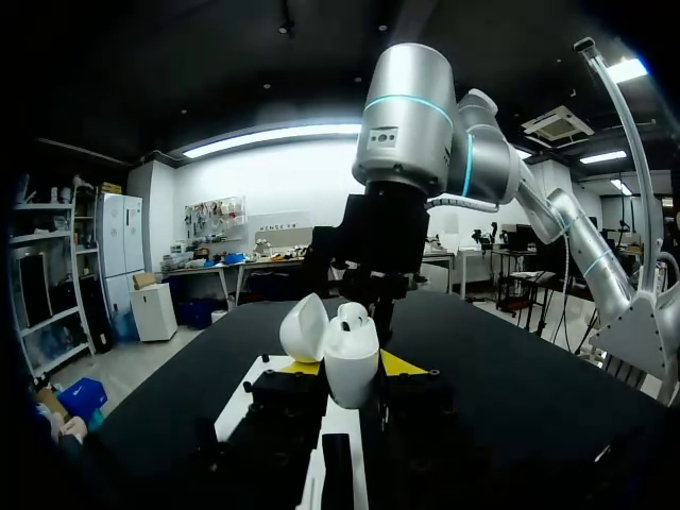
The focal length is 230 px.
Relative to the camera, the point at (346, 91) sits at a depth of 240.2 centimetres.
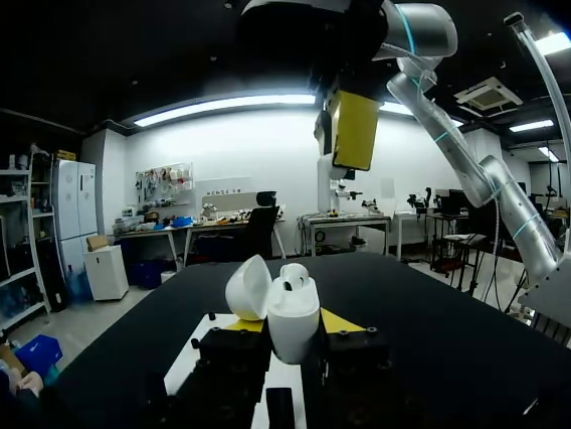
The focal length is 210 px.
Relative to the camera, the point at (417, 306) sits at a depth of 29.8 centimetres.
